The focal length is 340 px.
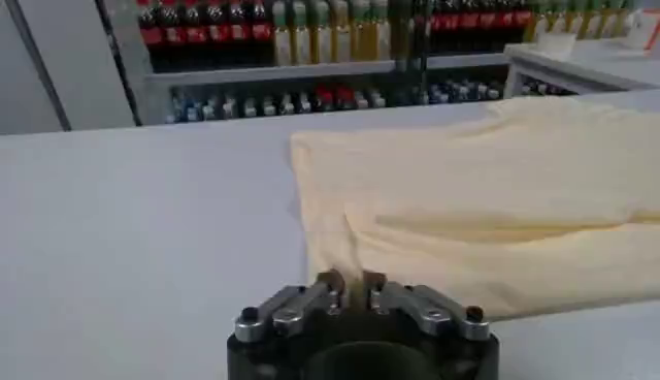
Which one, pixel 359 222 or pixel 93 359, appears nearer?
pixel 93 359

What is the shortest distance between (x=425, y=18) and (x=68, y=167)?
1082 mm

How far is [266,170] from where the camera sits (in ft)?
1.265

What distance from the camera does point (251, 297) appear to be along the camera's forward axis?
22.8cm

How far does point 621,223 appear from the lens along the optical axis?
0.292 metres

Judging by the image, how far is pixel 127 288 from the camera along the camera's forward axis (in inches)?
9.38

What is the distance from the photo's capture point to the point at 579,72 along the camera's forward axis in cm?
83.5

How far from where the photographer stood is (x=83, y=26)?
1.577m

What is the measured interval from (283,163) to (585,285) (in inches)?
11.89

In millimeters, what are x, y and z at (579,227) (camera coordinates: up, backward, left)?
(-29, -291, -214)

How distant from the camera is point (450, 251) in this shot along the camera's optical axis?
263 millimetres

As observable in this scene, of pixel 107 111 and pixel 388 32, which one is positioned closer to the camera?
pixel 388 32

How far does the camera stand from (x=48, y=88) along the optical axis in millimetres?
1658

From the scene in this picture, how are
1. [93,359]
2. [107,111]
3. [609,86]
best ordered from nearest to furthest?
1. [93,359]
2. [609,86]
3. [107,111]

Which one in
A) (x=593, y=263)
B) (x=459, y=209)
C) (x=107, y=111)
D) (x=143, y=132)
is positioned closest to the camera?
(x=593, y=263)

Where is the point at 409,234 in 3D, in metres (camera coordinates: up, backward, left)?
(-0.033, -0.281, -0.065)

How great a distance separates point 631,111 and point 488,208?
41.6 cm

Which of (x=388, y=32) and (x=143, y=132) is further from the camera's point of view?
(x=388, y=32)

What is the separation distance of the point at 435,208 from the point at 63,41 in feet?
6.575

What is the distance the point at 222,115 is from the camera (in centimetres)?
125.9

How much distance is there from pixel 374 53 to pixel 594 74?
0.684 m

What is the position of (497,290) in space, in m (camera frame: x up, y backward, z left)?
(-0.065, -0.229, -0.112)

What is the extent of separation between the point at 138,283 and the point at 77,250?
0.078 meters
